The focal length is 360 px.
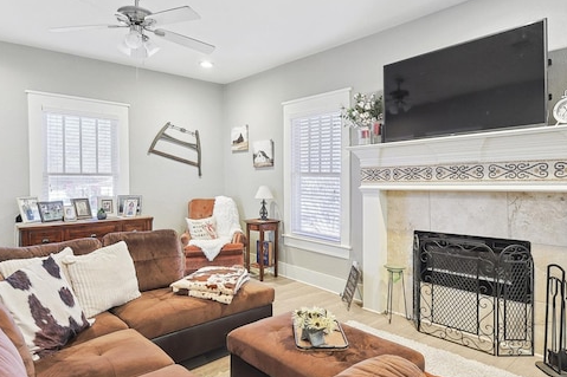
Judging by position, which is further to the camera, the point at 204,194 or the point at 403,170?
the point at 204,194

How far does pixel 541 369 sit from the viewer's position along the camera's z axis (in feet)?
8.39

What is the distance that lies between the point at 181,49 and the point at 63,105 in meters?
1.64

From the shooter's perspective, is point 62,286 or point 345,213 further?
point 345,213

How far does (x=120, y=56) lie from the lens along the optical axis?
462cm

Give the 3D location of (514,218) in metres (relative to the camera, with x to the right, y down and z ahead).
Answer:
(1.85, 0.24, 2.89)

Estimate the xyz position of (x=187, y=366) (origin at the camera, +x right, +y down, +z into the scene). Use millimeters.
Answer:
(-698, 1300, 2670)

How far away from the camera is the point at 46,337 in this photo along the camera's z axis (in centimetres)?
197

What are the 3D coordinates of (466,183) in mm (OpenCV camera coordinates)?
(1543, -42, 3027)

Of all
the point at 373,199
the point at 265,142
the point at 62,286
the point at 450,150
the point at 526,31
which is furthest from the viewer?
the point at 265,142

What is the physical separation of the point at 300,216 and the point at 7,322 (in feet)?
11.9

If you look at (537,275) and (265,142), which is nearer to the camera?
(537,275)

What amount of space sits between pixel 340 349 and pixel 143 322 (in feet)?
4.23

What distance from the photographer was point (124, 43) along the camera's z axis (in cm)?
304

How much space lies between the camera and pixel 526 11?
9.24 feet

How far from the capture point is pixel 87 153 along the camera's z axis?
15.4ft

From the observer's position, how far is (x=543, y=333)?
8.91ft

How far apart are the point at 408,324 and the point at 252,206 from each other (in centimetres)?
284

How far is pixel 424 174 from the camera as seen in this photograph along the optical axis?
3325 millimetres

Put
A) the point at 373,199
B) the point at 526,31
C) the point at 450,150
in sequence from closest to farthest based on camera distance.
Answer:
the point at 526,31 → the point at 450,150 → the point at 373,199

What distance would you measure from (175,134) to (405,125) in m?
3.46

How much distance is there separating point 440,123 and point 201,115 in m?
3.76

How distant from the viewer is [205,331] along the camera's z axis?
266 centimetres
